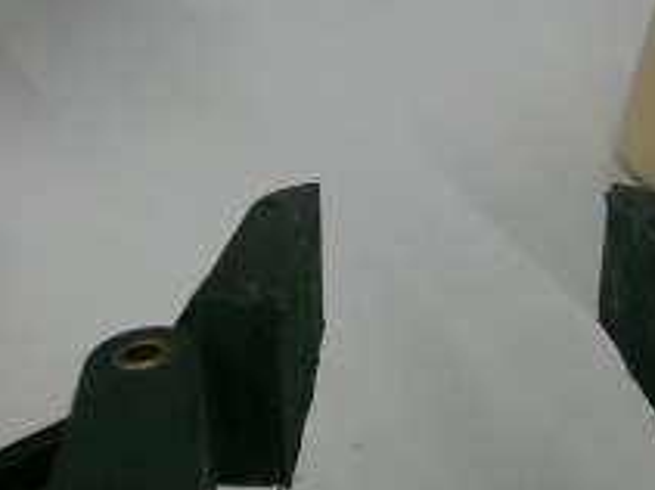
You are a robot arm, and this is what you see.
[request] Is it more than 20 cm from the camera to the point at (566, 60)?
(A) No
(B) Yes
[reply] B
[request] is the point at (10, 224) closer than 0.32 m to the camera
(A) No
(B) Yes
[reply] B
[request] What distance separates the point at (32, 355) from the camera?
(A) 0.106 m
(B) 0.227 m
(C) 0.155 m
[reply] B
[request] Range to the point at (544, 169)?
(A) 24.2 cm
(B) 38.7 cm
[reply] A
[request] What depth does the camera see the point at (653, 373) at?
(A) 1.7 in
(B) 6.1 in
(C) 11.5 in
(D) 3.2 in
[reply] D
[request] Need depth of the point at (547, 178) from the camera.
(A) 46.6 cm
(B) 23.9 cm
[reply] B
